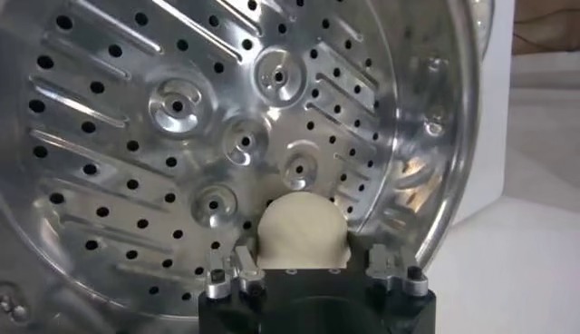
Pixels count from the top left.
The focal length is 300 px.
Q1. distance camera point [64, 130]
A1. Roughly 6.5 inches.

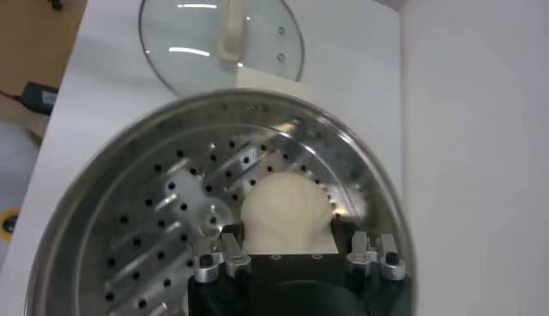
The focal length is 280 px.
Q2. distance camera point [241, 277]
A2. Roughly 5.8 inches.

